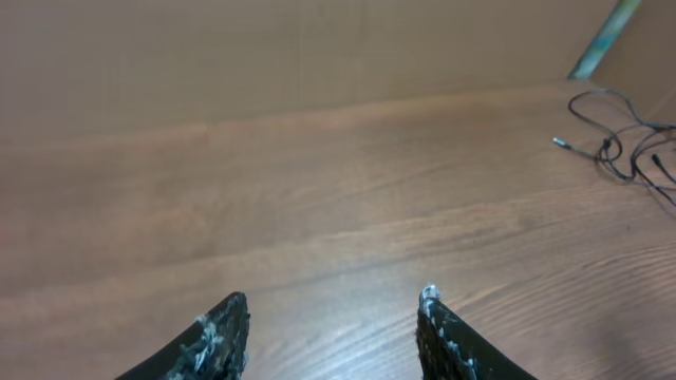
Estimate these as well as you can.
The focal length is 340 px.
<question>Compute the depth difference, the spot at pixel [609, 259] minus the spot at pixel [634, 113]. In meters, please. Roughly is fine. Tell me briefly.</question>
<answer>Estimated -0.31 m.</answer>
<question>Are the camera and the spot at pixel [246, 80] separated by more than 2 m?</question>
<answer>no</answer>
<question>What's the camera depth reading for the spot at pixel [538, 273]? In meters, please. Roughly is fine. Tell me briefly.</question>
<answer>Maybe 0.59 m.</answer>
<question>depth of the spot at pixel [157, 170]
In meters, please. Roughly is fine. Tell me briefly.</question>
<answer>Looks like 0.69 m.</answer>
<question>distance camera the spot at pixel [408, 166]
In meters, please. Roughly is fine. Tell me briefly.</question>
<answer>Looks like 0.74 m.</answer>
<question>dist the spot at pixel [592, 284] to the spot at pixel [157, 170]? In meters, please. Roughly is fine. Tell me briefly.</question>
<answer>About 0.83 m, straight-line.</answer>
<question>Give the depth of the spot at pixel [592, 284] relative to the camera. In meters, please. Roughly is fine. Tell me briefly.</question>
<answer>Roughly 0.58 m from the viewpoint.</answer>
